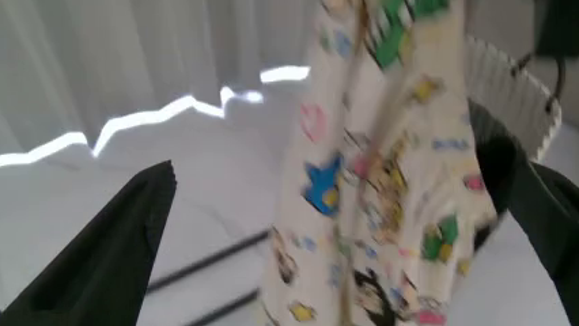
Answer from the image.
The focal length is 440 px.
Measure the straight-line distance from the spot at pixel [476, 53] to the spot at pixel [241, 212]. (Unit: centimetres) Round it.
72 cm
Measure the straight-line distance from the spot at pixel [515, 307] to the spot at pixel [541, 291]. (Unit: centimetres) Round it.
9 cm
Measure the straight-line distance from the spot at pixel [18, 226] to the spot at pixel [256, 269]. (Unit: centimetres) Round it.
64 cm
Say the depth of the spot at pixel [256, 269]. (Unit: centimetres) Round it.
108 cm
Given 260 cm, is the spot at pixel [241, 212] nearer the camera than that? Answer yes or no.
yes
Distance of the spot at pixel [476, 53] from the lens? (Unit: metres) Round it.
1.03 m
